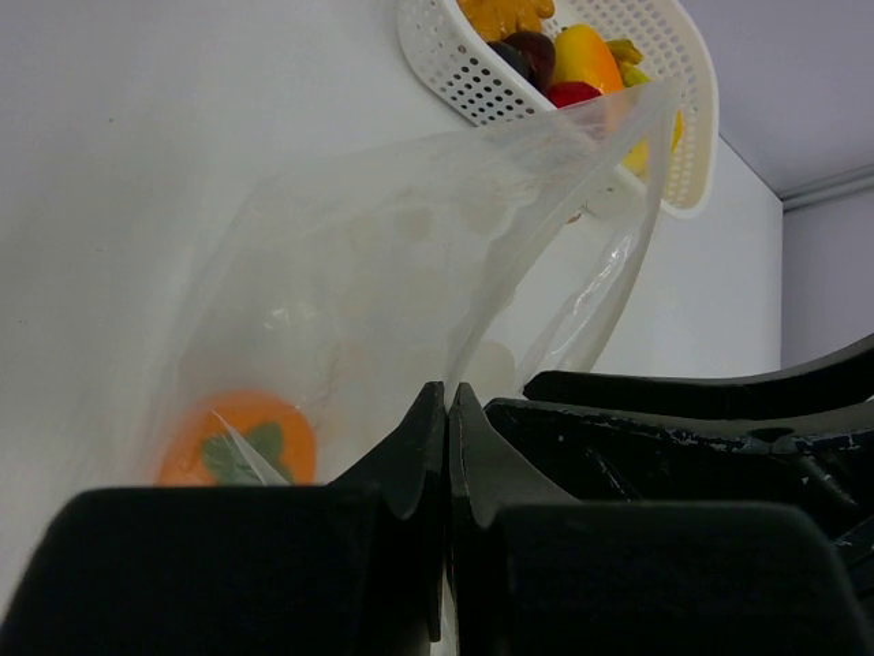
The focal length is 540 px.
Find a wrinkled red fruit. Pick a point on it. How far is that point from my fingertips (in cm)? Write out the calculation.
Where the fingertips would meet: pixel (447, 397), depth ≈ 14.9 cm
Wrinkled red fruit: pixel (538, 48), depth ≈ 44.4 cm
Forward = object depth - fingertip depth = 44.4 - 14.9 = 29.5 cm
Right of the fingertips ≈ 7.9 cm
Down from the fingertips ≈ -25.4 cm
Total distance = sqrt(forward^2 + right^2 + down^2) = sqrt(29.5^2 + 7.9^2 + (-25.4)^2) = 39.7 cm
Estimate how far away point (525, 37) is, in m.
0.444
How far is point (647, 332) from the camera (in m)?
0.571
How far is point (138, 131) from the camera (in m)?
0.301
